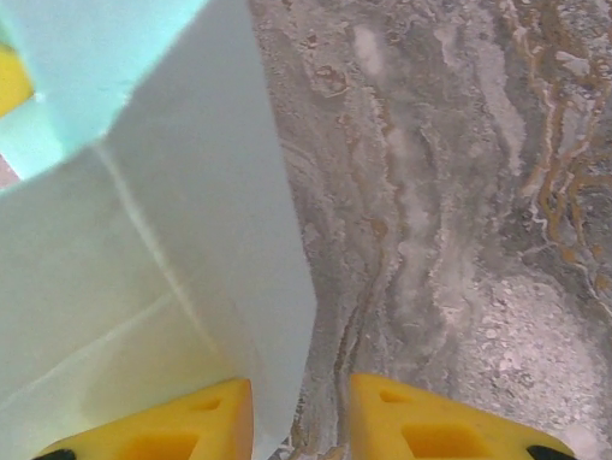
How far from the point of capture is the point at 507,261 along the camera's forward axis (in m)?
0.201

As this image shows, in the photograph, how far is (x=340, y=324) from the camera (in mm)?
217

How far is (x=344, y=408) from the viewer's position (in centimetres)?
20.8

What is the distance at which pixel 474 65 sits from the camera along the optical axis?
227 mm

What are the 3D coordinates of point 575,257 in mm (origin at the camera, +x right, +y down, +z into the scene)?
(110, 11, 193)

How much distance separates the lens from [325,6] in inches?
10.42

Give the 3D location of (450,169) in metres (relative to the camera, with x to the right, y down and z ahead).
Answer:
(0.067, -0.028, 0.219)

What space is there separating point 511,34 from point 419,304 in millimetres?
137

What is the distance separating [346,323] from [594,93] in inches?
5.87

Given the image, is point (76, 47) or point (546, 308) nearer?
point (76, 47)

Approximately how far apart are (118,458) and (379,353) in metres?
0.157

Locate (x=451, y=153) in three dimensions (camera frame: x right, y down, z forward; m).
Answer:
(0.068, -0.036, 0.220)

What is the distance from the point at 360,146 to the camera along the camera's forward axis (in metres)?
0.236

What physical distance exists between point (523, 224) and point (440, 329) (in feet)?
0.188

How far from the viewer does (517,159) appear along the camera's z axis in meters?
0.210

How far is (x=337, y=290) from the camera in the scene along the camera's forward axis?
0.222 metres

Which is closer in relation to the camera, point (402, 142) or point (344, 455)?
point (344, 455)

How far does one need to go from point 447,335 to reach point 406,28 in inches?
6.15

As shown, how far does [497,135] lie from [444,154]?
2.5 cm

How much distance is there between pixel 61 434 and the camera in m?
0.079

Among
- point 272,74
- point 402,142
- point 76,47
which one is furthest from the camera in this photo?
point 272,74

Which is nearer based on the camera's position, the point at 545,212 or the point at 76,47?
the point at 76,47

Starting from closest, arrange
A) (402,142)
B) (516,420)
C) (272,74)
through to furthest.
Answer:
1. (516,420)
2. (402,142)
3. (272,74)
